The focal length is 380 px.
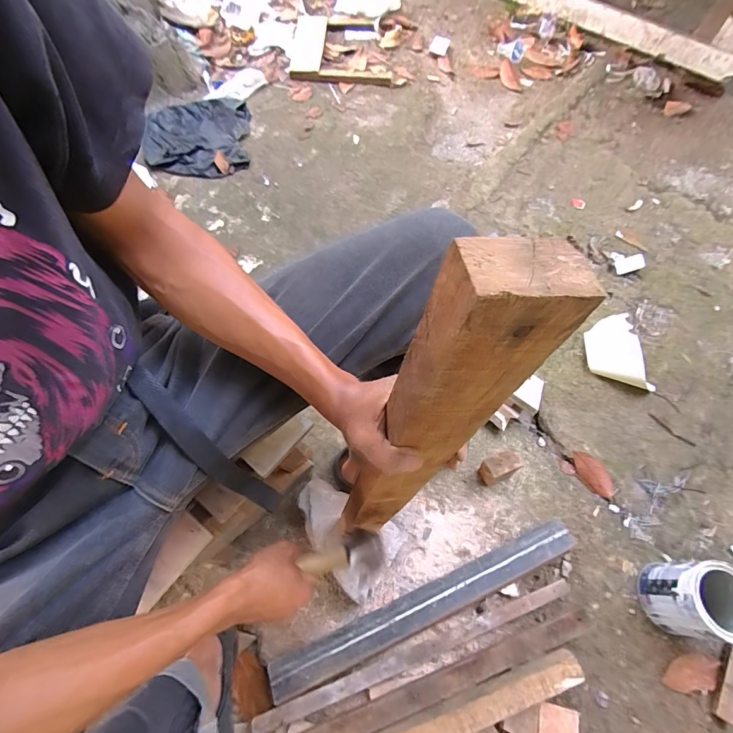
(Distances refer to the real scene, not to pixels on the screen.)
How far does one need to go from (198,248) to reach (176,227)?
24 millimetres

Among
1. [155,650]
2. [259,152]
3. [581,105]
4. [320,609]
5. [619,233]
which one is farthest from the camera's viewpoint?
[581,105]

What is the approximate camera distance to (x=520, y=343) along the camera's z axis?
0.184 meters

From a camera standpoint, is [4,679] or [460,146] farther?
[460,146]

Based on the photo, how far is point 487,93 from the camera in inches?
54.40

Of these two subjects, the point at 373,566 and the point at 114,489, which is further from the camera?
the point at 373,566

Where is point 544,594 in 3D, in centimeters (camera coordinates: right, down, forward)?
(31.0, 39.7, 66.8)

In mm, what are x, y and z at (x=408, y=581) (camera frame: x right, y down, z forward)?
(76, 389, 694)

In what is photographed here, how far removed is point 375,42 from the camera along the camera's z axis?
1.417 m

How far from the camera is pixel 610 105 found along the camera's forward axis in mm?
1345

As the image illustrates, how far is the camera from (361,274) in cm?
40.0

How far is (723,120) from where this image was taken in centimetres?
133.7

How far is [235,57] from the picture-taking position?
1.392m

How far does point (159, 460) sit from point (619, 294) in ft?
3.589

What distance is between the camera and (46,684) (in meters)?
0.270

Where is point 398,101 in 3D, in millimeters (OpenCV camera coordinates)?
(111, -906, 1312)

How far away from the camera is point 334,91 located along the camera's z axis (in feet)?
4.281

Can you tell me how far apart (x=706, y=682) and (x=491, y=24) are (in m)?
2.032

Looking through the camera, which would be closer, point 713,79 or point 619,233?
point 619,233

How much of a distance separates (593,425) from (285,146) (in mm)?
1178

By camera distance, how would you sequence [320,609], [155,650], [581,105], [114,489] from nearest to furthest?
[155,650], [114,489], [320,609], [581,105]

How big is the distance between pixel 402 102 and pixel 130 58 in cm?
129.9

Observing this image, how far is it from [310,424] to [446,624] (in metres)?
0.440
